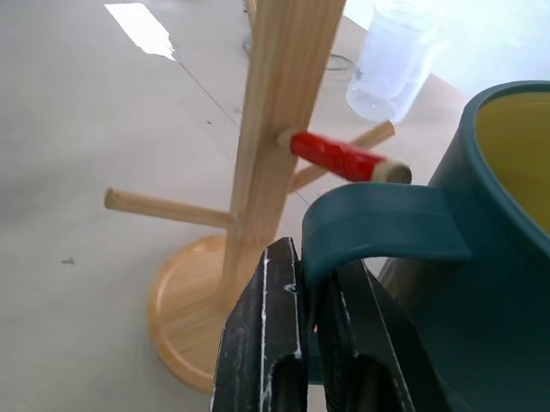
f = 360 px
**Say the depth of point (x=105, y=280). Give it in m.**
About 0.257 m from the camera.

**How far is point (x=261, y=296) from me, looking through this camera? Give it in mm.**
Estimated at 69 mm.

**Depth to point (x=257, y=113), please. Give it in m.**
About 0.141 m.

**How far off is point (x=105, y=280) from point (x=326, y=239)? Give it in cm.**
23.4 cm or so.

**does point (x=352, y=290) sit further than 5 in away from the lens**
no

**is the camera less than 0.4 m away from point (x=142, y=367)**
yes

